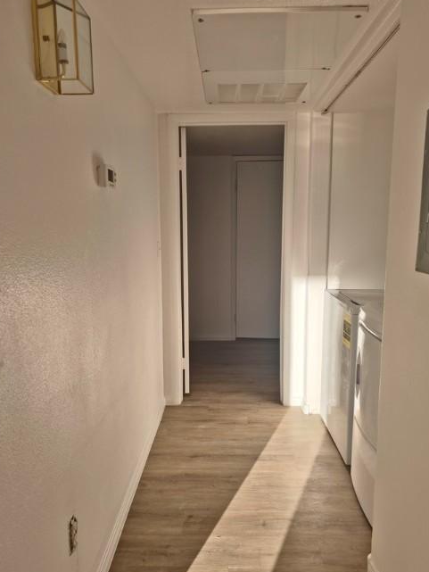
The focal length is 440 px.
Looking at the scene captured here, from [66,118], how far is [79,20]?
282 mm

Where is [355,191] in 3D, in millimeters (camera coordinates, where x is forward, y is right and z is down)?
(3118, 998, -668)

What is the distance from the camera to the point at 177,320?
3528 mm

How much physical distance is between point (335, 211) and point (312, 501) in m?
1.94

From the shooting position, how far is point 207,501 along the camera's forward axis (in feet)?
7.57

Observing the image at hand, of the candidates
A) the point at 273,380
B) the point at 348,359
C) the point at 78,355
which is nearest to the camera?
the point at 78,355

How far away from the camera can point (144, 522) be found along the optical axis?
2.14 meters

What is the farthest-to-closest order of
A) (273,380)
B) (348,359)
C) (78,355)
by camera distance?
(273,380) → (348,359) → (78,355)

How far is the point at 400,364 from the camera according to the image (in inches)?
59.2

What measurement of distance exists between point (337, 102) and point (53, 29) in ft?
6.81

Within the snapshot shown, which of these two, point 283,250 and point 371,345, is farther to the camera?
point 283,250

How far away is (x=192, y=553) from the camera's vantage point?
1.93 meters

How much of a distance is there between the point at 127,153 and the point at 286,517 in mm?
2044

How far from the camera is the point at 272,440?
296cm

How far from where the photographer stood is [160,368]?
336 centimetres

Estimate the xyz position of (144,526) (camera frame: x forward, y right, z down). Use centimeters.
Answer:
(212, -34, 118)

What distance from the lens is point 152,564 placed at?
1.87 metres

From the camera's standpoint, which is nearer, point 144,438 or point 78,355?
point 78,355

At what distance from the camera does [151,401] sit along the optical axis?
2960mm

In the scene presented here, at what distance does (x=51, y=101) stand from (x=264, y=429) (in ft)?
8.36

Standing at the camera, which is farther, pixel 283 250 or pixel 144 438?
pixel 283 250

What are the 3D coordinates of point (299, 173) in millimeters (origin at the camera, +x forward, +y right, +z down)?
(3314, 638, -843)

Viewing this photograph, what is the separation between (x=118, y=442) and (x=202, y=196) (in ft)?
12.2
